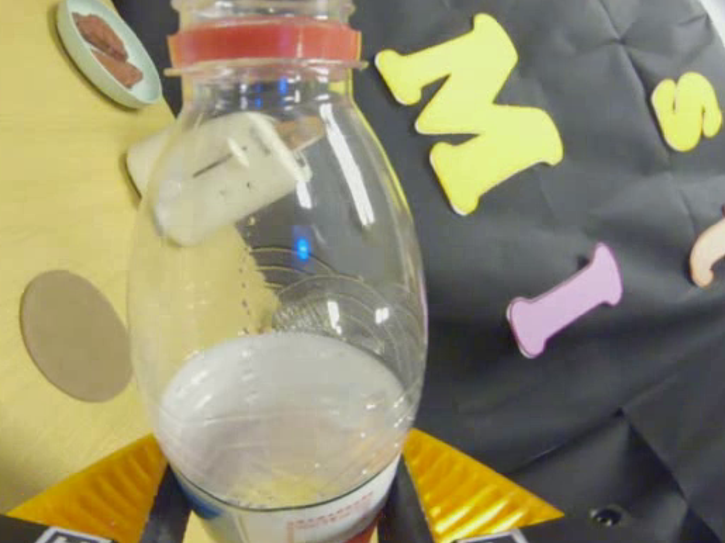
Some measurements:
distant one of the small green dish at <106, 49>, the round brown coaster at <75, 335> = small green dish
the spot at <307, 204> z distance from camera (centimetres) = 7.3
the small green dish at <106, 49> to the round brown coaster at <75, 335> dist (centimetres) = 45.5
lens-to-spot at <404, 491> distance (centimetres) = 10.3
